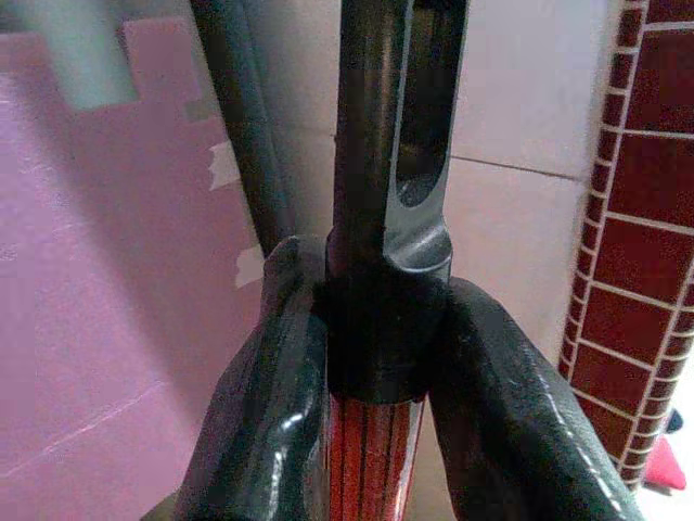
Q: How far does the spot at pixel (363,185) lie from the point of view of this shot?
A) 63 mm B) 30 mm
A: A)
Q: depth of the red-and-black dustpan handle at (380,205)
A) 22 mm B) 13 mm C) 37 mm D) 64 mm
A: D)
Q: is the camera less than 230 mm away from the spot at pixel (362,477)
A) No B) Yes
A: B)
